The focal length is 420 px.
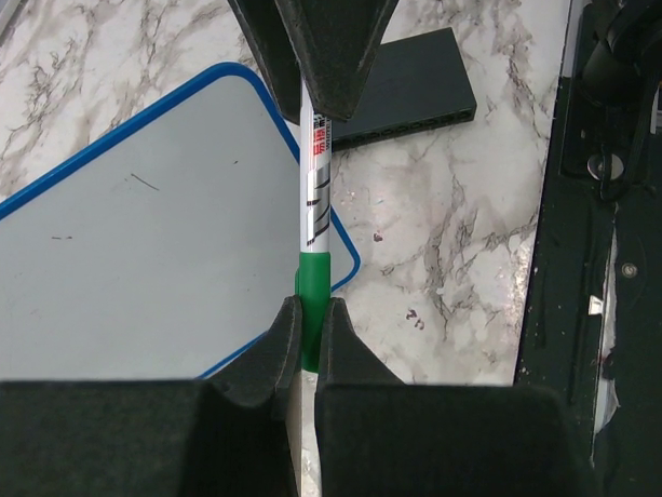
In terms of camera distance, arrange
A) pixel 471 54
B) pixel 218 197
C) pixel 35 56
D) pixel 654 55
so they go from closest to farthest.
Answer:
pixel 218 197
pixel 654 55
pixel 471 54
pixel 35 56

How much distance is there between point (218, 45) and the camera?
1.687 ft

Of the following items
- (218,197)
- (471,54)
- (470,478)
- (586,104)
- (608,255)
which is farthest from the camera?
(471,54)

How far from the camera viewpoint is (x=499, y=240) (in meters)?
0.384

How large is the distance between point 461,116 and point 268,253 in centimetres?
24.4

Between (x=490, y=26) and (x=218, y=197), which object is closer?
(x=218, y=197)

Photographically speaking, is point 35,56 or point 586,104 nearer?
point 586,104

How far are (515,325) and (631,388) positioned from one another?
97 millimetres

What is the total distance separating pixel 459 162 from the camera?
414mm

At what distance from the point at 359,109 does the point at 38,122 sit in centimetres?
40.4

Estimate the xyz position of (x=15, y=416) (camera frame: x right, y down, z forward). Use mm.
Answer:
(-24, 13, 32)

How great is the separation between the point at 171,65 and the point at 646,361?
578mm

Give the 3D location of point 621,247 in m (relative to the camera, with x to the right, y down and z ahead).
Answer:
(0.253, 0.000, 0.361)

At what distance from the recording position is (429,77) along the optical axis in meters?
0.421

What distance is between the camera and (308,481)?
34.7cm

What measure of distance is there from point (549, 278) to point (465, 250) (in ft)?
0.245

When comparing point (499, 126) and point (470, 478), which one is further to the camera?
point (499, 126)

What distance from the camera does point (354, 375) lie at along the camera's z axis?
0.082m

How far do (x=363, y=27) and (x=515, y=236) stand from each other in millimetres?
308

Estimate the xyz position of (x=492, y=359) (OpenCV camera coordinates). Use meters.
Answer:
(0.137, 0.094, 0.353)

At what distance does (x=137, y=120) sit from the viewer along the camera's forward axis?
0.729 ft

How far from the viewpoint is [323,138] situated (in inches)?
5.47

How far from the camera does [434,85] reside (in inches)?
16.43
